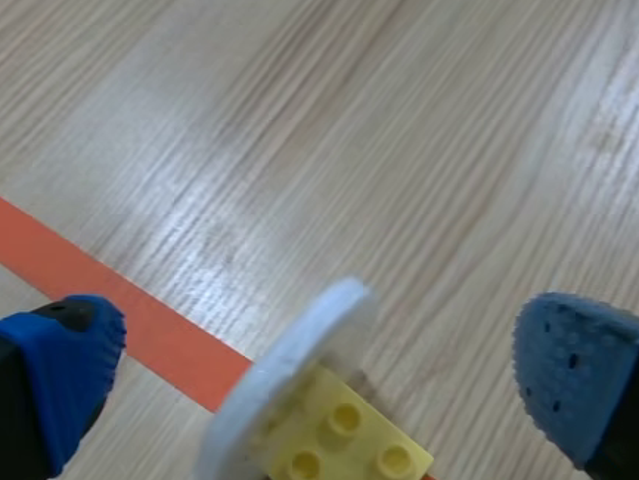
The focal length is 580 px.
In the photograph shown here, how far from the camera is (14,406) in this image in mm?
83

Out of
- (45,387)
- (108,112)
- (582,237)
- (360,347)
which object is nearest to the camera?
(45,387)

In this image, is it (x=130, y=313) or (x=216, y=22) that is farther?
(x=216, y=22)

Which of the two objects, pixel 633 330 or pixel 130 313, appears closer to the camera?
pixel 633 330

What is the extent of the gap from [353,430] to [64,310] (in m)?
0.090

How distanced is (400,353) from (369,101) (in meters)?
0.101

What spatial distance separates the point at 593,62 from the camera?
0.776 feet

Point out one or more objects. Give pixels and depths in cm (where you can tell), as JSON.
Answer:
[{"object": "small yellow studded plastic brick", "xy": [353, 467], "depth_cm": 15.5}, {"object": "thin white round-topped card", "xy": [284, 393]}]

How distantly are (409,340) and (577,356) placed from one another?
0.301 ft

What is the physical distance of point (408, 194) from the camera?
0.215 metres

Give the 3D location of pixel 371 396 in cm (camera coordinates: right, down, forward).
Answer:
(1.6, 5.0, 18.3)

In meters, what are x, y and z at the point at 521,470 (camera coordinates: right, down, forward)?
(0.060, 0.069, 0.172)

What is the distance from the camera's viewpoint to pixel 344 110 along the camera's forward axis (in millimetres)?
233

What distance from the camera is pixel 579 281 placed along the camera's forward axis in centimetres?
19.8

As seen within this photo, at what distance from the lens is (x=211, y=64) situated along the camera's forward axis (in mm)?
246

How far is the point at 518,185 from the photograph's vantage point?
215mm

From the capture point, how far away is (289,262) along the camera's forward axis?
20.5 cm

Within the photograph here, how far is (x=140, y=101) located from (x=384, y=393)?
152 mm
